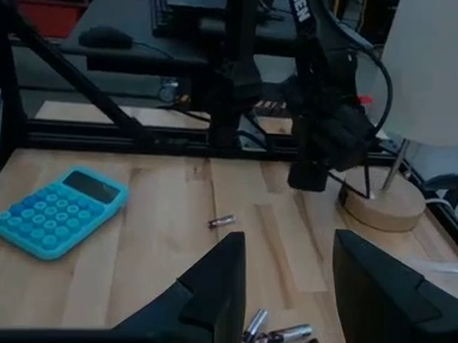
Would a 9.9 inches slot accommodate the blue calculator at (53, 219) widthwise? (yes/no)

yes

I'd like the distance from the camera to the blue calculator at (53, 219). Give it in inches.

19.9

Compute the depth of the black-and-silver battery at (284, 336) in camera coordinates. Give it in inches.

17.1

